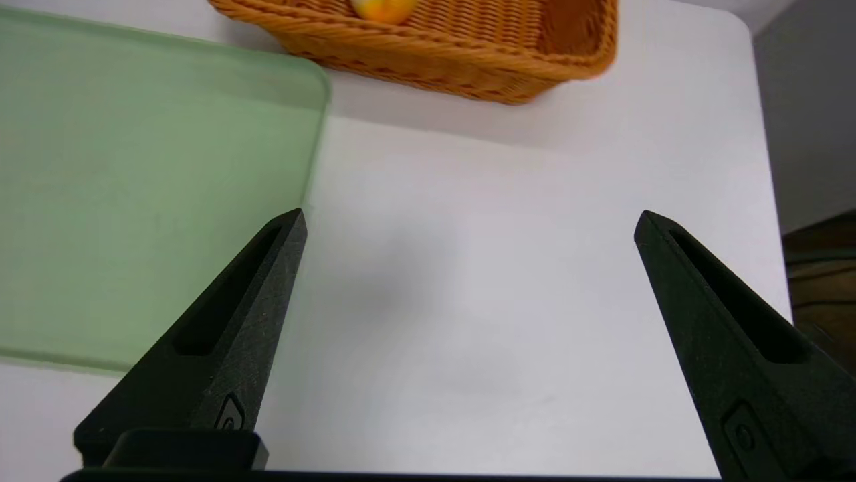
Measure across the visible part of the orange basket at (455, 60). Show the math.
Physical span ≈ 26.2 cm
Opposite edges: (289, 52), (616, 52)
Span in the image = 616 − 289 = 327 px
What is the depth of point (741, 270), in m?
0.37
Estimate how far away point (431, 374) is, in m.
0.31
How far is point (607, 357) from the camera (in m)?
0.33
